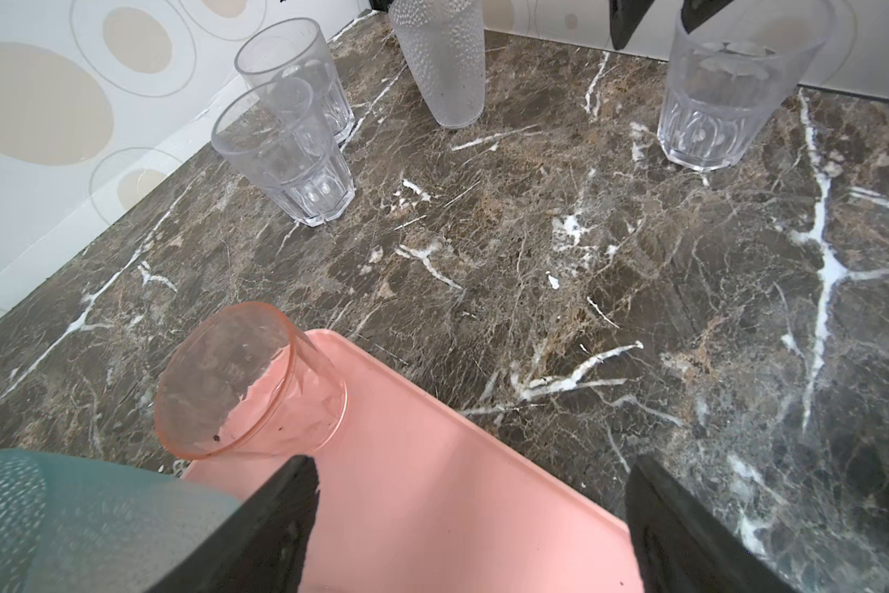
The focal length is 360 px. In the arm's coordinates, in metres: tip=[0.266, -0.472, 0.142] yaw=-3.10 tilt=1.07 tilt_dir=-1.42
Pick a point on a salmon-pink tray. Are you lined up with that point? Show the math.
Salmon-pink tray: pixel (434, 479)
Spot straight below the gripper: (511, 508)
Error right in the picture ≈ -0.044 m
Error up in the picture ≈ 0.013 m
Picture right, in the arm's axes = (cos(yaw), sin(yaw)) = (cos(-3.10), sin(-3.10)) = (-0.999, -0.042)
Picture up, in the arm's axes = (-sin(yaw), cos(yaw)) = (0.042, -0.999)
Move = error right × picture right + error up × picture up = -0.044 × (-0.999, -0.042) + 0.013 × (0.042, -0.999) = (0.045, -0.011) m
Goal = tip + move = (0.266, -0.472) + (0.045, -0.011) = (0.311, -0.483) m
Distance to move = √(0.045² + (-0.011)²) = 0.046 m
Lined up (within 0.02 m)? 0.046 ≥ 0.02, so no
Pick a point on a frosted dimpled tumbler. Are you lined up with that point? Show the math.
Frosted dimpled tumbler: pixel (442, 52)
Spot straight below the gripper: (511, 508)
Error right in the picture ≈ -0.029 m
Error up in the picture ≈ 0.298 m
Picture right, in the arm's axes = (cos(yaw), sin(yaw)) = (cos(-3.10), sin(-3.10)) = (-0.999, -0.042)
Picture up, in the arm's axes = (-sin(yaw), cos(yaw)) = (0.042, -0.999)
Move = error right × picture right + error up × picture up = -0.029 × (-0.999, -0.042) + 0.298 × (0.042, -0.999) = (0.041, -0.296) m
Goal = tip + move = (0.266, -0.472) + (0.041, -0.296) = (0.307, -0.768) m
Distance to move = √(0.041² + (-0.296)²) = 0.299 m
Lined up (within 0.02 m)? 0.299 ≥ 0.02, so no
